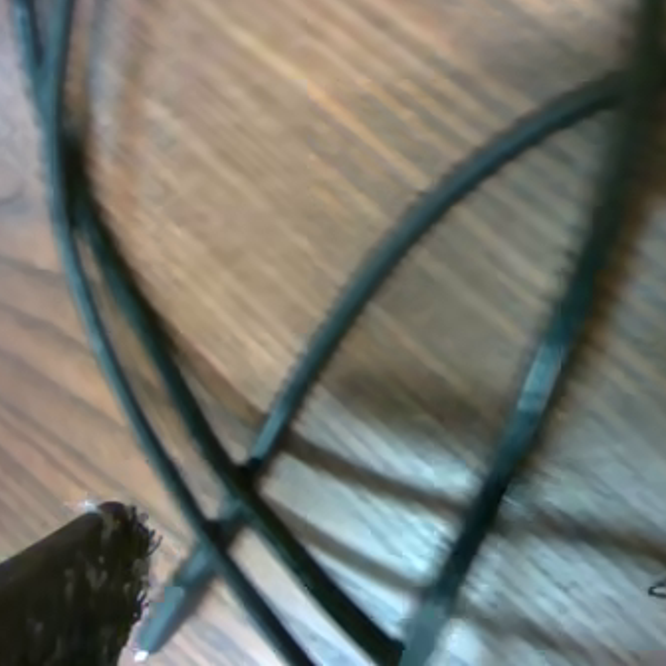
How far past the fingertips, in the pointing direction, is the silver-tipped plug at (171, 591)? 0.037 m.
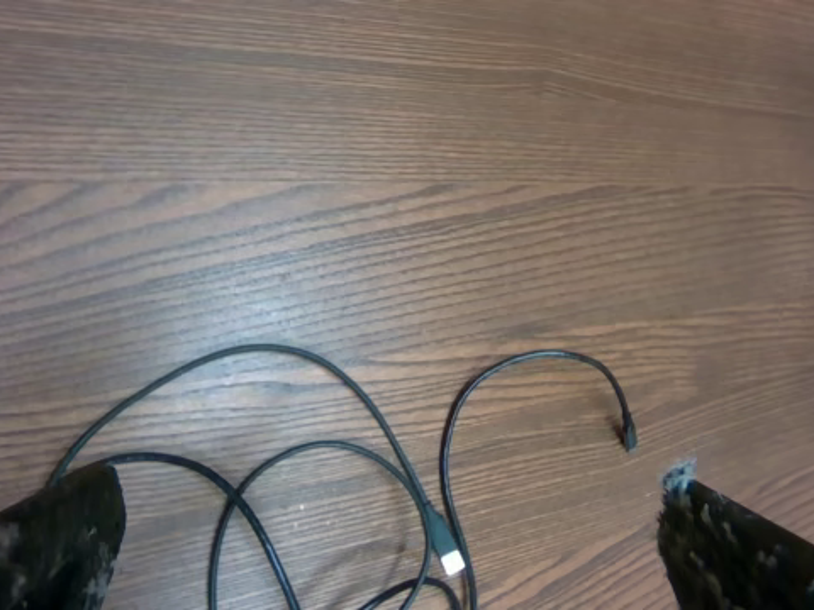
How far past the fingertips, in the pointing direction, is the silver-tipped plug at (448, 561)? 0.182 m.
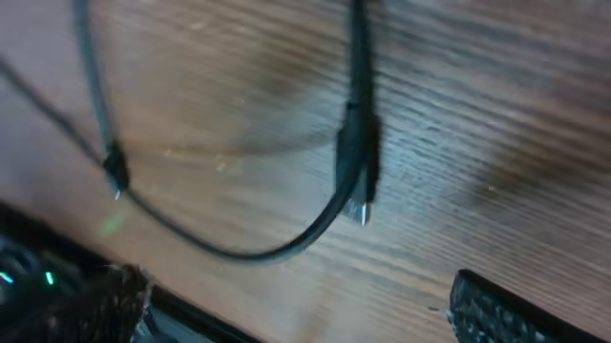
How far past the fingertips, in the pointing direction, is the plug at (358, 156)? 0.028 m.
